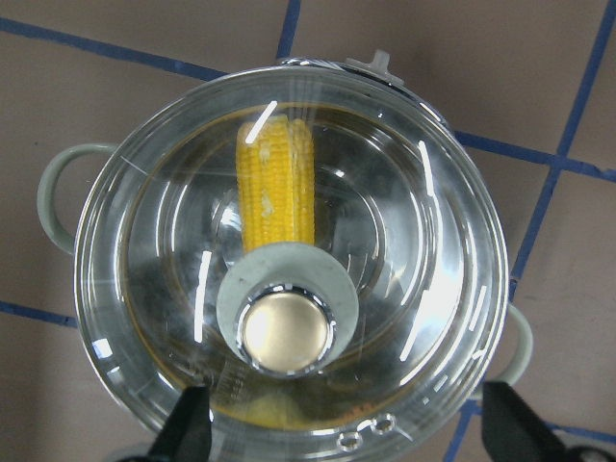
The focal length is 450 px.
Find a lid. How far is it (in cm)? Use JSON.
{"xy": [347, 337], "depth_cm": 22.2}
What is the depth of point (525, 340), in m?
0.278
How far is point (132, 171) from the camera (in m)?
0.247
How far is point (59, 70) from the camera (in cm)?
35.9
